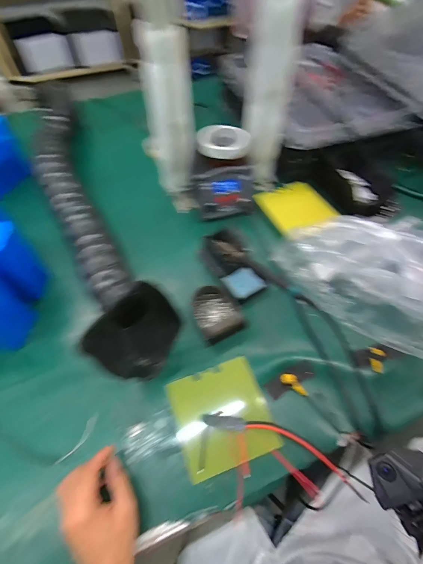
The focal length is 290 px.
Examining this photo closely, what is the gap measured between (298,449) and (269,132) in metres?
0.643

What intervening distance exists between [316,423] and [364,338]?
167mm

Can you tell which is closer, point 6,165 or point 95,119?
point 6,165

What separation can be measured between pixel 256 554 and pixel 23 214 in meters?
0.749

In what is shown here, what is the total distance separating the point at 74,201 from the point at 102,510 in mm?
497

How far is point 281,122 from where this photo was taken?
2.178 feet

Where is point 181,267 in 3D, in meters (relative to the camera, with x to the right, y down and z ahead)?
(-0.103, -0.051, 1.000)

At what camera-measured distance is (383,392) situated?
0.449 meters

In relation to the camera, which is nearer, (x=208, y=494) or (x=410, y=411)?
(x=208, y=494)

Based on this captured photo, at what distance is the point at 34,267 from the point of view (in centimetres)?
57.2

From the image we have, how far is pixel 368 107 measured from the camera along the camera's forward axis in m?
0.845

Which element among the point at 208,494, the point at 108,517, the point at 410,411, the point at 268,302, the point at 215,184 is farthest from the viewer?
the point at 215,184

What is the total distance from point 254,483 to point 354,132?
78.4 cm

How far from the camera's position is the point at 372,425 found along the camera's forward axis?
0.416 m

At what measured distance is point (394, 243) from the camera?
1.823 ft

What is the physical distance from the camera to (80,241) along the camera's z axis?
514 mm

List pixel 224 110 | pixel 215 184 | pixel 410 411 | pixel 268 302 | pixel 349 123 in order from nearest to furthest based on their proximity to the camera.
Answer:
pixel 410 411, pixel 268 302, pixel 215 184, pixel 349 123, pixel 224 110

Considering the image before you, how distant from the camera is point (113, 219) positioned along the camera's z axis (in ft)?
3.181

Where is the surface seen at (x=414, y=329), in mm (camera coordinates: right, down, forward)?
(349, 82, 495)

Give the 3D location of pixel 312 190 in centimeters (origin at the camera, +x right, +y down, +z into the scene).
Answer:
(24.8, -22.3, 70.5)

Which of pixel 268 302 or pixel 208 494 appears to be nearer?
pixel 208 494

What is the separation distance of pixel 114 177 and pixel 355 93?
0.767 m

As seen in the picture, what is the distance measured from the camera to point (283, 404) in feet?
1.504
